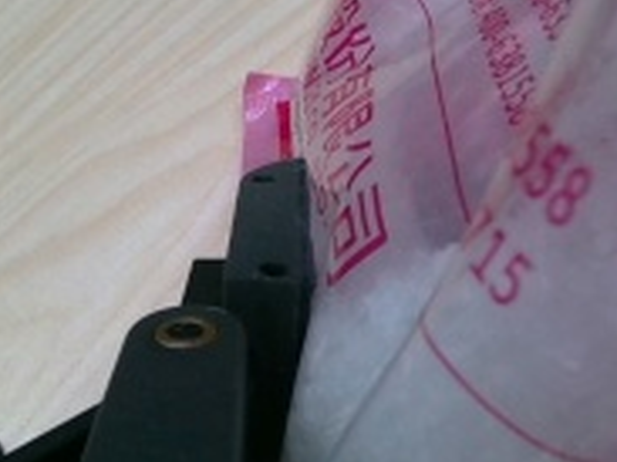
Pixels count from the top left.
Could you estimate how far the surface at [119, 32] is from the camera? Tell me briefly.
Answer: 21.8 centimeters.
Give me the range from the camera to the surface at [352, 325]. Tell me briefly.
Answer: Roughly 8.0 centimeters.
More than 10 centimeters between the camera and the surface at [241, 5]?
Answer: yep
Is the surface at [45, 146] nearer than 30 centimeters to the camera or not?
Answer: yep
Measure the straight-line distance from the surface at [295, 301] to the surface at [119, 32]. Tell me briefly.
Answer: Close to 15.8 centimeters.
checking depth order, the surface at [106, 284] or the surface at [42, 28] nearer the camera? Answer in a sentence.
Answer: The nearer one is the surface at [106, 284].
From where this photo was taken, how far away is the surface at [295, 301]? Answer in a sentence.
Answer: Its depth is about 8.6 centimeters.
